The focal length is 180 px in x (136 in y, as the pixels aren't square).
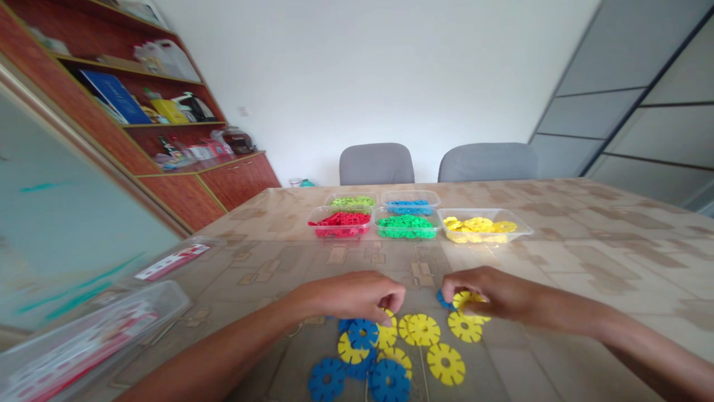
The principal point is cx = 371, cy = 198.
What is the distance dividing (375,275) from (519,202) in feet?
1.81

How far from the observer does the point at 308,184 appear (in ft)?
6.04

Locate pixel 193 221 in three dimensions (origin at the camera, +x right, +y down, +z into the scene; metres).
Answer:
(-1.358, 0.230, 1.344)

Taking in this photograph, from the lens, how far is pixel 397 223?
1.420 ft

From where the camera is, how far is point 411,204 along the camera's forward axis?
1.748ft

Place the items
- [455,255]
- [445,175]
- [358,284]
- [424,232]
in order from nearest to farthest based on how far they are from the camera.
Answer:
[358,284] < [455,255] < [424,232] < [445,175]

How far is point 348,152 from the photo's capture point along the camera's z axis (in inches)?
38.53

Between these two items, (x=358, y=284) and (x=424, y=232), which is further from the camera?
(x=424, y=232)

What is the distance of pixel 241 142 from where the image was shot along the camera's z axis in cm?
154.0

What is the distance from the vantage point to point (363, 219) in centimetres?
42.1

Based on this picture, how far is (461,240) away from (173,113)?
6.217 feet

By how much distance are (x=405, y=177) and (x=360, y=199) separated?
518mm

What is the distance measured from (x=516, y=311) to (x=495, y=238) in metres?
0.22

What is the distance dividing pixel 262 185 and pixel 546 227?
1.92 metres

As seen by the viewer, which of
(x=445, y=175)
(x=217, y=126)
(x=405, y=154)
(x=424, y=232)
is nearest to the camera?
(x=424, y=232)

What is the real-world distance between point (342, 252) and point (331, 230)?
7.2 centimetres

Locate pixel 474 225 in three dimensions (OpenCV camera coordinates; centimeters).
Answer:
(23.3, 8.1, 39.4)

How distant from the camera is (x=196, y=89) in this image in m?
1.31

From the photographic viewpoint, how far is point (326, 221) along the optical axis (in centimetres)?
44.5

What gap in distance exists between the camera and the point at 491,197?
1.908ft

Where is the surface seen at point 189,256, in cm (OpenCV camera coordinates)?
(-41.0, 17.3, 39.6)

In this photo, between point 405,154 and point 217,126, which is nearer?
point 405,154

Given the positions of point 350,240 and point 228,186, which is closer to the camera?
point 350,240
